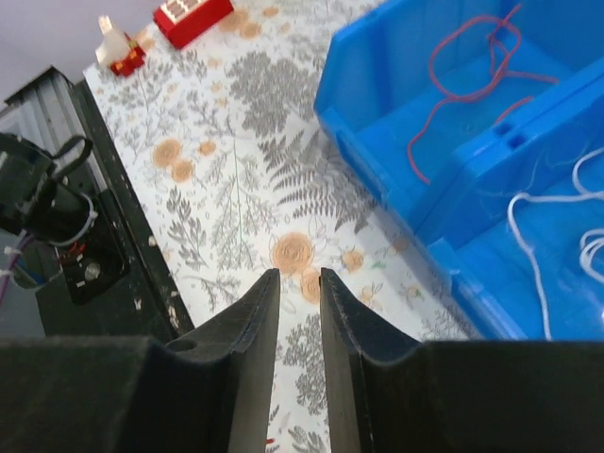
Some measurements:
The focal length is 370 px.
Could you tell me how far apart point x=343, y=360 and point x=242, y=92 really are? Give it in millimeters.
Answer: 432
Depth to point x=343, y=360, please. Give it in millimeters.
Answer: 70
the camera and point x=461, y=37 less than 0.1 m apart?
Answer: No.
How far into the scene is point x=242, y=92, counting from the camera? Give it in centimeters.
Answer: 44.9
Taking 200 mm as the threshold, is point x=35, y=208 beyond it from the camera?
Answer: Yes.
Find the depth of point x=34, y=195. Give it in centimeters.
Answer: 34.2
